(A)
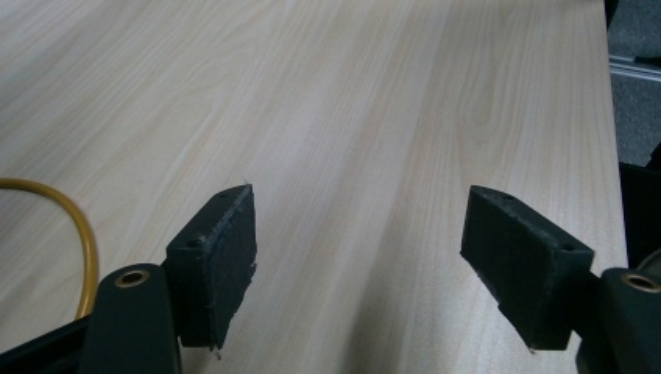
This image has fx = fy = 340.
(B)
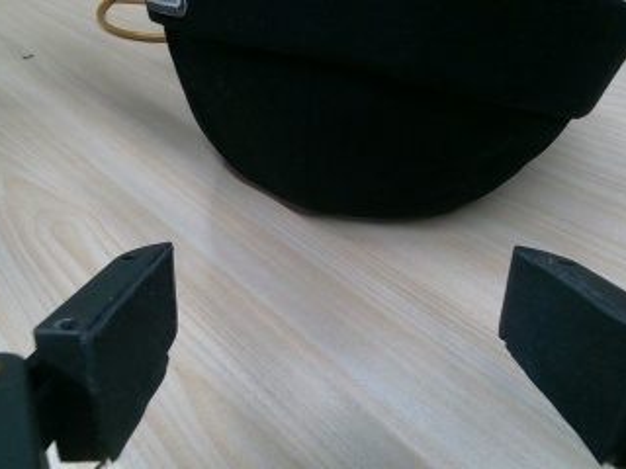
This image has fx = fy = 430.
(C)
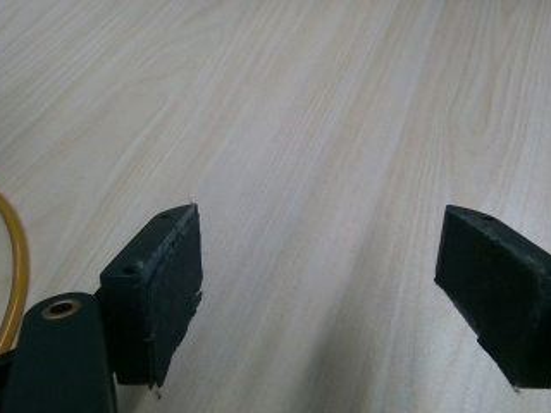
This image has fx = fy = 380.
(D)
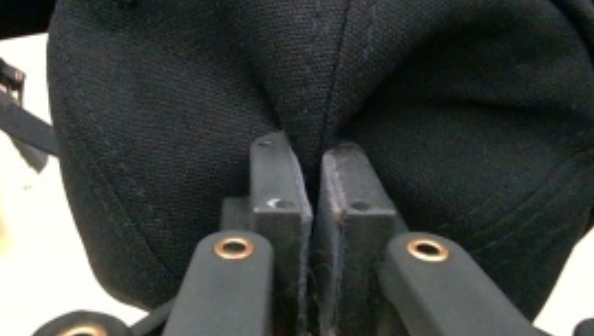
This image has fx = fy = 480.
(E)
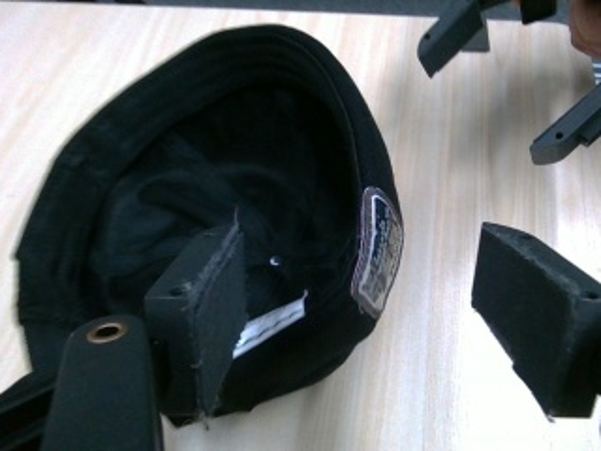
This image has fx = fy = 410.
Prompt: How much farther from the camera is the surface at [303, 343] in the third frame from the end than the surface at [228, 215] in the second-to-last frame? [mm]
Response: 48

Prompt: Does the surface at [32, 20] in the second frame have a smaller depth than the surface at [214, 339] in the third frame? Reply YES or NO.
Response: NO

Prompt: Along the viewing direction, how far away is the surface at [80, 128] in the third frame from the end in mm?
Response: 201

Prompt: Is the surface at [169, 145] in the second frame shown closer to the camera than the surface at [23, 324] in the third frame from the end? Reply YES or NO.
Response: NO

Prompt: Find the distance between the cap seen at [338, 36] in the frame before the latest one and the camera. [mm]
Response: 91

